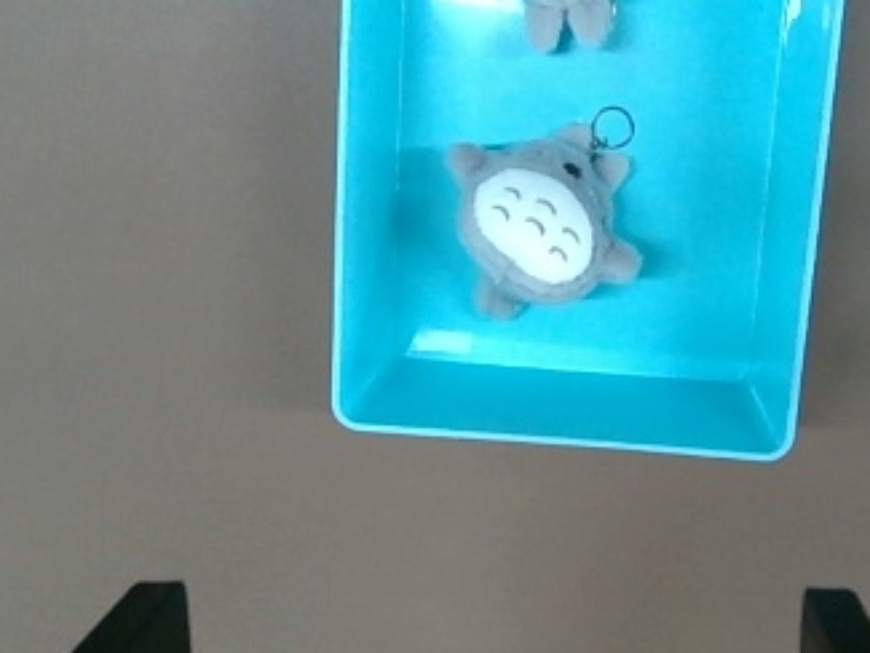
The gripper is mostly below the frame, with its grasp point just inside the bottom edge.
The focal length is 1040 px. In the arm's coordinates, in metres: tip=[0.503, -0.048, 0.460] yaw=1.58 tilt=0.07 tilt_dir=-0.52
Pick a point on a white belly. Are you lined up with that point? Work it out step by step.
White belly: pixel (547, 226)
Spot straight below the gripper: (569, 259)
Error right in the image ≈ -0.011 m
Error up in the image ≈ 0.018 m
Image right, in the arm's axes = (cos(yaw), sin(yaw)) = (cos(1.58), sin(1.58)) = (-0.009, 1.000)
Image up, in the arm's axes = (-sin(yaw), cos(yaw)) = (-1.000, -0.009)
Move = error right · image right + error up · image up = -0.011 · (-0.009, 1.000) + 0.018 · (-1.000, -0.009) = (-0.018, -0.011) m
New position = tip + move = (0.503, -0.048) + (-0.018, -0.011) = (0.485, -0.059) m
Distance to move = √((-0.018)² + (-0.011)²) = 0.021 m
Lined up (within 0.02 m)? 0.021 ≥ 0.02, so no
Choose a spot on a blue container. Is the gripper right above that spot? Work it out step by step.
Blue container: pixel (376, 113)
Spot straight below the gripper: (569, 259)
Error right in the image ≈ -0.104 m
Error up in the image ≈ 0.079 m
Image right, in the arm's axes = (cos(yaw), sin(yaw)) = (cos(1.58), sin(1.58)) = (-0.009, 1.000)
Image up, in the arm's axes = (-sin(yaw), cos(yaw)) = (-1.000, -0.009)
Move = error right · image right + error up · image up = -0.104 · (-0.009, 1.000) + 0.079 · (-1.000, -0.009) = (-0.078, -0.105) m
New position = tip + move = (0.503, -0.048) + (-0.078, -0.105) = (0.425, -0.153) m
Distance to move = √((-0.078)² + (-0.105)²) = 0.131 m
Lined up (within 0.02 m)? 0.131 ≥ 0.02, so no
